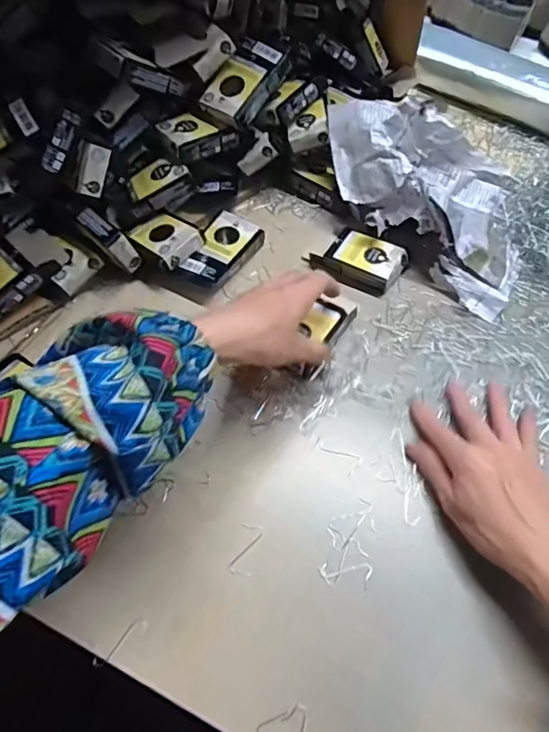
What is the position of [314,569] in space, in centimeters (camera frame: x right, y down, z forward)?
(3.1, 14.6, 36.4)

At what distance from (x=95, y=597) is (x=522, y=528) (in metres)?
0.29

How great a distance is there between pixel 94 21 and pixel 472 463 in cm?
50.2

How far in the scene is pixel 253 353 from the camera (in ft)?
1.16

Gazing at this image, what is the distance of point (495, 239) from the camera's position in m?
0.52

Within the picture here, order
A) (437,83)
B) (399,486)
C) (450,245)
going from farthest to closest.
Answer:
(437,83) > (450,245) > (399,486)

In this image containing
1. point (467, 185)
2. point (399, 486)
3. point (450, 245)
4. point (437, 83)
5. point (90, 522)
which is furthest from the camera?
point (437, 83)

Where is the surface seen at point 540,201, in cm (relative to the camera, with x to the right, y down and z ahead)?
(28.2, -17.4, 49.1)

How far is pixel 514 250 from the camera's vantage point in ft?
1.67

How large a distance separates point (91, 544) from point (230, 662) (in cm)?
13.2

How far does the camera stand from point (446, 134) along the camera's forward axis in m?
0.50

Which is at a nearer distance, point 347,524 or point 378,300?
point 347,524

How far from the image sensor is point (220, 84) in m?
0.51

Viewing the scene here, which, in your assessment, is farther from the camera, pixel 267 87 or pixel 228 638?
pixel 267 87

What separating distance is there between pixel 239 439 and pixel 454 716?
241mm

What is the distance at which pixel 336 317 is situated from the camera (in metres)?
0.46

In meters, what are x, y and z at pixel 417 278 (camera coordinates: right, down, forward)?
(0.151, -0.092, 0.505)

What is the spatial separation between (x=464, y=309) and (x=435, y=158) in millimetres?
193

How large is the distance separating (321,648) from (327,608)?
2.4 cm

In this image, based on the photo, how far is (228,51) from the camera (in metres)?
0.48

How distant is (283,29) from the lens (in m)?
0.59

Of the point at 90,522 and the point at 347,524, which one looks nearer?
the point at 90,522

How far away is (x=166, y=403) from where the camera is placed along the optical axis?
0.927ft
